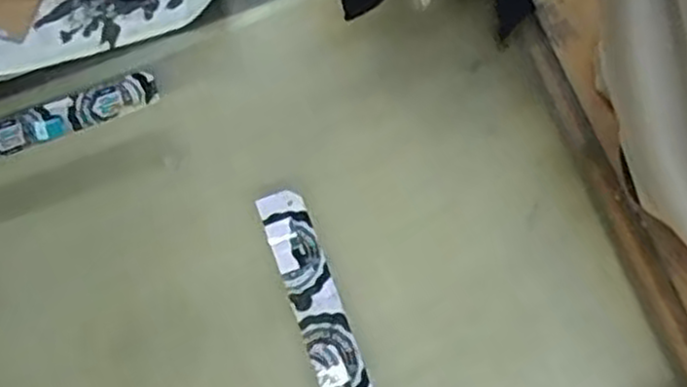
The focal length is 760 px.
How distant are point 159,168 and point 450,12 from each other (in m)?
0.26

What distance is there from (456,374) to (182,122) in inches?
11.05

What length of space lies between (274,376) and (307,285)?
7.2cm

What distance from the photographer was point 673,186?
408mm

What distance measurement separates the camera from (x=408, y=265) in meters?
0.57

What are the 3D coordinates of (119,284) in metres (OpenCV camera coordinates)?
(-0.164, 0.066, 0.569)

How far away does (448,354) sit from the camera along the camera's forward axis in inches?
21.51

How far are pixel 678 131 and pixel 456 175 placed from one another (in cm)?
23.1

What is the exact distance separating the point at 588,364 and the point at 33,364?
0.39 m

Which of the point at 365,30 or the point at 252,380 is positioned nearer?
the point at 252,380

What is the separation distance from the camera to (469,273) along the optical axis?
0.56 m

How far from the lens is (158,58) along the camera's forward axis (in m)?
0.61

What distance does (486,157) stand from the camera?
0.58 meters

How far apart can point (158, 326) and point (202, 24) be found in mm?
236

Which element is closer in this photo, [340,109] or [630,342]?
[630,342]

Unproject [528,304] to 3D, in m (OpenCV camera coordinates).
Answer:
(0.134, 0.080, 0.552)

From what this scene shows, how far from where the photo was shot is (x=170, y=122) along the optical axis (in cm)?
59.7

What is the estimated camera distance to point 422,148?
582 millimetres

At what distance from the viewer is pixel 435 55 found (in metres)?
0.59

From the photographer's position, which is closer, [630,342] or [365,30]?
[630,342]

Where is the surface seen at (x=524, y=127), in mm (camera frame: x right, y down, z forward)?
(139, -51, 576)
